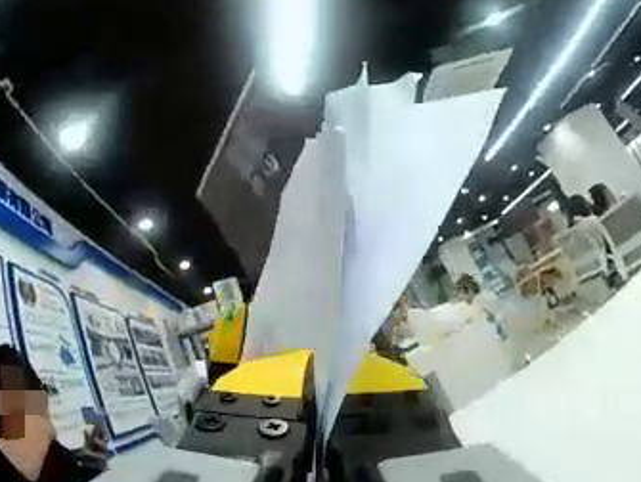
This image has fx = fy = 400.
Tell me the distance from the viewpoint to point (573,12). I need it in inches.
111.3 inches
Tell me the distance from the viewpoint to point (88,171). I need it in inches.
109.1 inches
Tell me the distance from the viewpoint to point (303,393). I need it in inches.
3.6 inches
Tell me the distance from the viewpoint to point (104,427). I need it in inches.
84.0 inches
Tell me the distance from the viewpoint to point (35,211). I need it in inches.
89.1 inches
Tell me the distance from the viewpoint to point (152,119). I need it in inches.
99.9 inches
